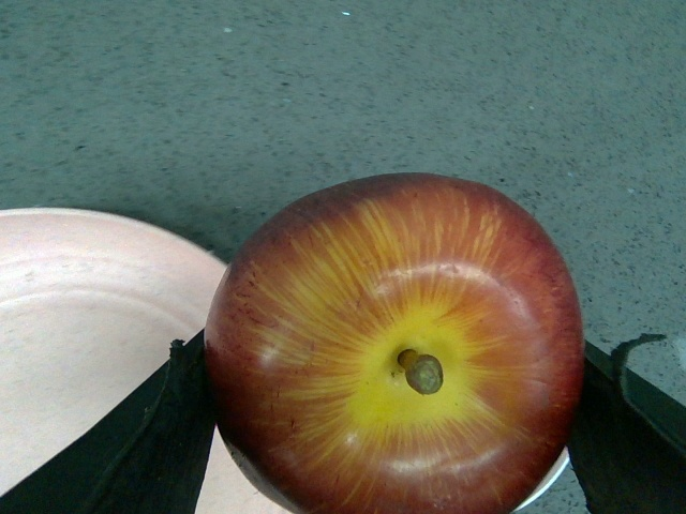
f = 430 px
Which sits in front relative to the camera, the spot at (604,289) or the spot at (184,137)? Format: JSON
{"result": "spot at (184,137)"}
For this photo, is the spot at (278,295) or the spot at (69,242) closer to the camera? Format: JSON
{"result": "spot at (278,295)"}
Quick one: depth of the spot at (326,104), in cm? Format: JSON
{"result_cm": 24.0}
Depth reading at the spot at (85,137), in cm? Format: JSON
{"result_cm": 20.4}
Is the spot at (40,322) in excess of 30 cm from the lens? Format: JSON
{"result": false}
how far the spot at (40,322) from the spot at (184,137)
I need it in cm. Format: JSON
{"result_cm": 10.7}
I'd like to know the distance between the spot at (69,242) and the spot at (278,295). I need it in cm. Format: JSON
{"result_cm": 14.2}
